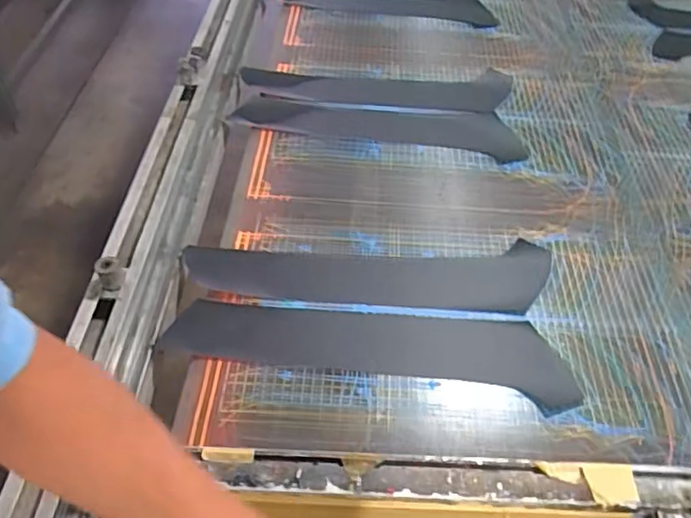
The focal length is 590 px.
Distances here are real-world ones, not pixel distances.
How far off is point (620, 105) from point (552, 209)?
1.018 feet

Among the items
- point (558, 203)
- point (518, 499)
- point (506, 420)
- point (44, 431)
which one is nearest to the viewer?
point (44, 431)

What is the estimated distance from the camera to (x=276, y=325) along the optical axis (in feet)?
2.180

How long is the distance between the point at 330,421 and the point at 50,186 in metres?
1.803

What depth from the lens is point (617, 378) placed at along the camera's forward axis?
623 mm

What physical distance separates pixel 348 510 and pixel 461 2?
1018mm

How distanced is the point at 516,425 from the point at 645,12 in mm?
987

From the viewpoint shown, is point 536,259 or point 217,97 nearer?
point 536,259

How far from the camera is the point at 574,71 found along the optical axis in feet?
3.434

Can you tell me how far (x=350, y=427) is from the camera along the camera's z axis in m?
0.580

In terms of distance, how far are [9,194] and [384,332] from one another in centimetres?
178.4

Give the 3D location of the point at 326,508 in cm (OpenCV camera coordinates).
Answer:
(-1.7, 22.4, 52.6)

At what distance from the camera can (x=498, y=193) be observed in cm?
82.2

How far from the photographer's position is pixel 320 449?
1.796 ft

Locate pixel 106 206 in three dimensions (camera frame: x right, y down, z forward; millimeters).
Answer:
(-775, -168, 1980)

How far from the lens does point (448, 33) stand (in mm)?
1125

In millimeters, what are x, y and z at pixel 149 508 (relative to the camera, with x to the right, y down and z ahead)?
(-118, 151, 359)

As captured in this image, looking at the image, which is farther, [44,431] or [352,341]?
[352,341]

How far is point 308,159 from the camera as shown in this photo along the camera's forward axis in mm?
861

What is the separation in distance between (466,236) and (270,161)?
0.297m

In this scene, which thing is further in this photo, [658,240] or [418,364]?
[658,240]

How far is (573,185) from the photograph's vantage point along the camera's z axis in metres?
0.829

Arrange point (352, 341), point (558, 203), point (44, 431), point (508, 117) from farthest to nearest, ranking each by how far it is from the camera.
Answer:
point (508, 117)
point (558, 203)
point (352, 341)
point (44, 431)
